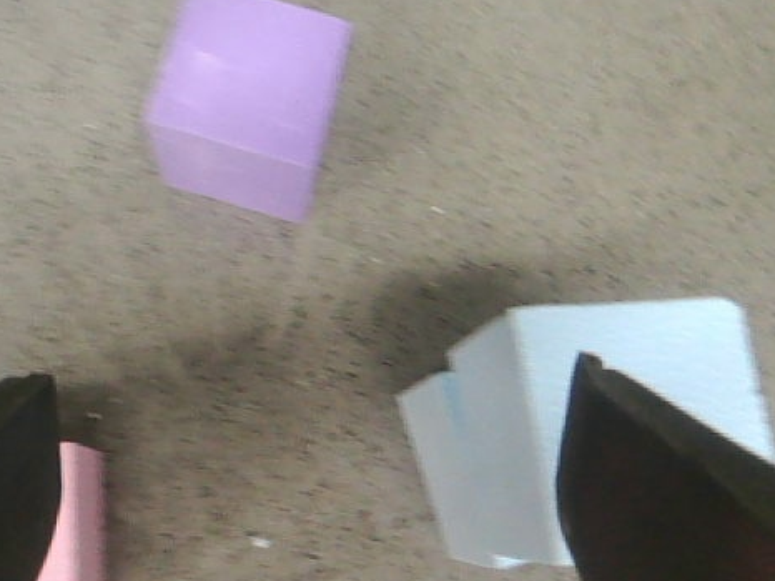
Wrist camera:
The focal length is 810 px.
Q: From the camera's view, the space between the block at (484, 422) and the purple cube at (240, 105) lies on which side of the block at (484, 422), left or right?
A: left
Q: If you kept only the pixel columns with index above width / 2, would the purple cube at (240, 105) still be visible?
A: no
